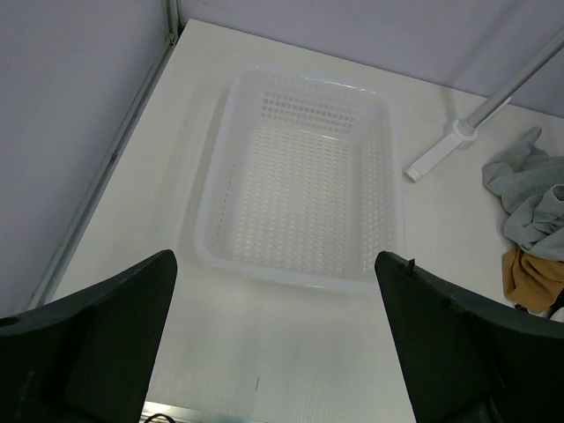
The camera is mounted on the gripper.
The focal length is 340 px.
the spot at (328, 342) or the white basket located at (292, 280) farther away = spot at (328, 342)
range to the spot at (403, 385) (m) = 0.465
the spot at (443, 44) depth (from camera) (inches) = 27.1
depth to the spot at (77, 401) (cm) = 7.7
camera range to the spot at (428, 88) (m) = 0.758
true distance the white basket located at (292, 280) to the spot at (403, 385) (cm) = 22.9
